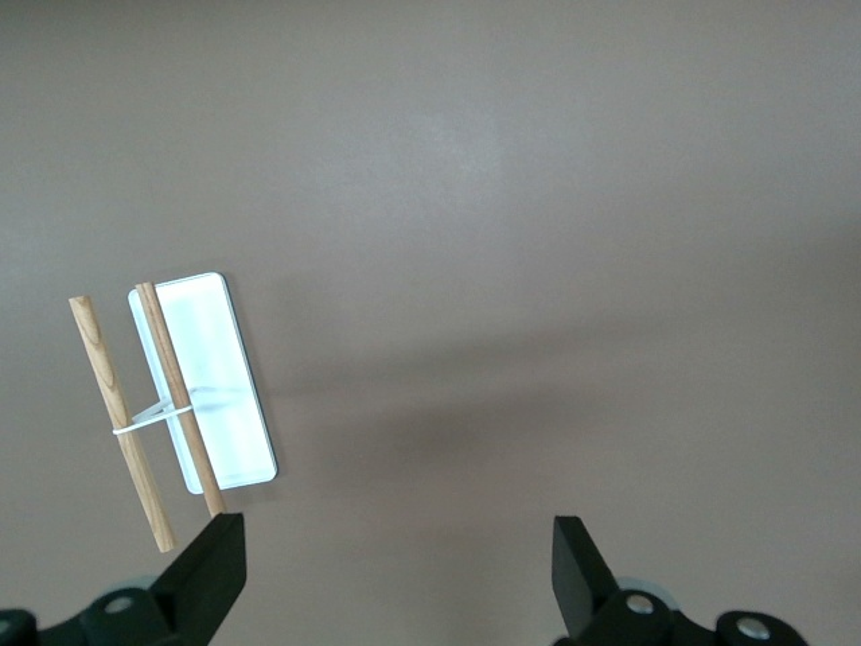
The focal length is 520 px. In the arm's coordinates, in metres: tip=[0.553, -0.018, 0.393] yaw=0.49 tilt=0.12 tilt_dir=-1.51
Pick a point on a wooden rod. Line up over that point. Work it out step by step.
Wooden rod: at (82, 306)
Spot straight below the gripper: (443, 314)
Offset right in the picture ≈ -0.296 m
Offset up in the picture ≈ 0.034 m
Picture right, in the arm's axes = (cos(yaw), sin(yaw)) = (cos(0.49), sin(0.49)) = (0.882, 0.471)
Picture up, in the arm's axes = (-sin(yaw), cos(yaw)) = (-0.471, 0.882)
Move = offset right × picture right + offset up × picture up = -0.296 × (0.882, 0.471) + 0.034 × (-0.471, 0.882) = (-0.277, -0.109) m
Goal = tip + move = (0.553, -0.018) + (-0.277, -0.109) = (0.276, -0.127) m
Distance to move = √((-0.277)² + (-0.109)²) = 0.298 m
Already lined up (within 0.02 m)? 0.298 ≥ 0.02, so no
